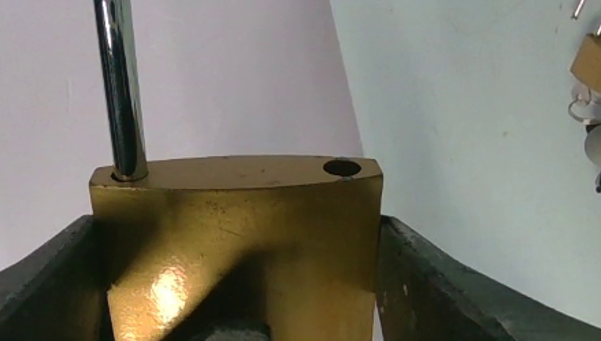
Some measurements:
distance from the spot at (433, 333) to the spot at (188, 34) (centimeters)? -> Approximately 69.3 centimeters.
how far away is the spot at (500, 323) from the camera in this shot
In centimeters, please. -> I'd say 8.5 centimeters.
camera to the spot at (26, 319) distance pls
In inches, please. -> Depth: 3.4 inches.
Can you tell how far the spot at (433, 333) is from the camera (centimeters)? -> It's 10.4 centimeters away.
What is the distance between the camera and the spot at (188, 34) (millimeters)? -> Roughly 745 millimeters.
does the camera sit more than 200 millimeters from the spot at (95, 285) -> no
